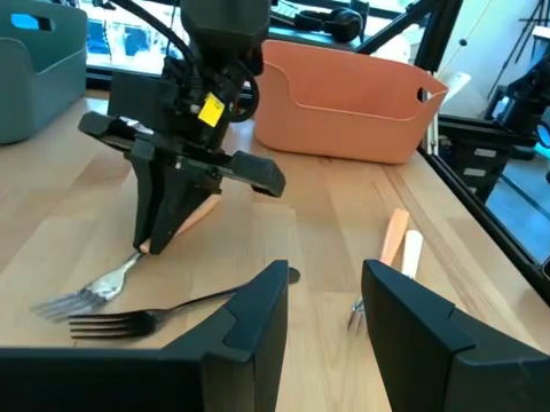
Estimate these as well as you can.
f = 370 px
Compare the depth of the point at [91, 164] and the point at [312, 291]; which is closer to the camera?
the point at [312, 291]
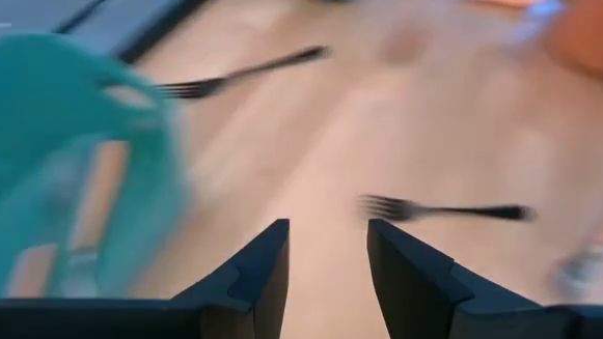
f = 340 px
Compare the depth of the point at [426, 311] and the point at [238, 59]; which is closer to the camera?
the point at [426, 311]
